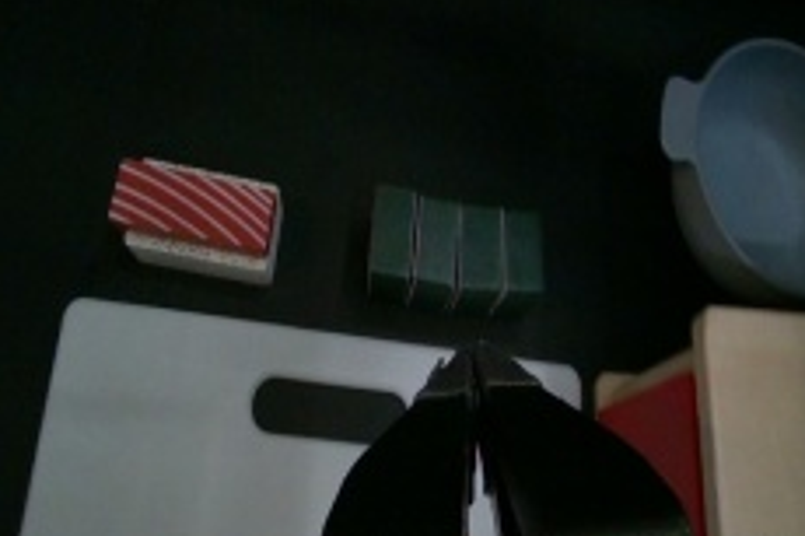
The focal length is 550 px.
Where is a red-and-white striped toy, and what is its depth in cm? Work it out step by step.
Pixel: (204, 208)
Opposite edges: (110, 202), (277, 237)
Apparent span = √((277 - 110)² + (237 - 202)²) = 171 px
Physical span ≈ 8.0 cm
Distance from the camera = focal length × physical span / apparent span = 550 × 8.0 / 171 = 25.7 cm
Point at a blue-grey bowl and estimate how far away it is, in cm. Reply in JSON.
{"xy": [785, 159], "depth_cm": 34.0}
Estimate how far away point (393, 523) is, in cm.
7.4
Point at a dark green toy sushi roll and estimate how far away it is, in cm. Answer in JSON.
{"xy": [460, 243], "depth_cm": 28.0}
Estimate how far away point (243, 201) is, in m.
0.266
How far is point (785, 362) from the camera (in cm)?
20.7
